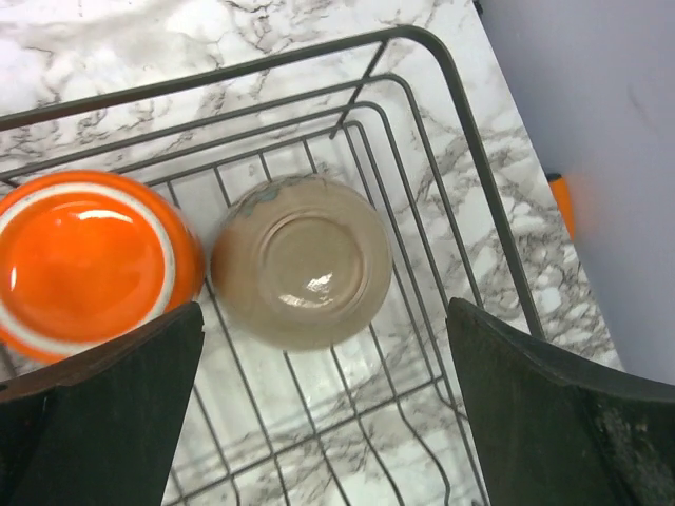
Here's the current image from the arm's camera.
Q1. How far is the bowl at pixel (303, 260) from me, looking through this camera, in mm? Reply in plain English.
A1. In this image, the depth of the bowl at pixel (303, 260) is roughly 204mm.

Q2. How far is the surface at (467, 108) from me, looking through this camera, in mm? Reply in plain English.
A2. In this image, the depth of the surface at (467, 108) is roughly 199mm.

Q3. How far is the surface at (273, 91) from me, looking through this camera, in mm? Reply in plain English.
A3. In this image, the depth of the surface at (273, 91) is roughly 292mm.

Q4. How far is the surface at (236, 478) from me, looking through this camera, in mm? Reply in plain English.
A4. In this image, the depth of the surface at (236, 478) is roughly 286mm.

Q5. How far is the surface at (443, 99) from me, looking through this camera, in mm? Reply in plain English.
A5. In this image, the depth of the surface at (443, 99) is roughly 326mm.

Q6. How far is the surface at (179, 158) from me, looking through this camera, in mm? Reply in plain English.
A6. In this image, the depth of the surface at (179, 158) is roughly 278mm.

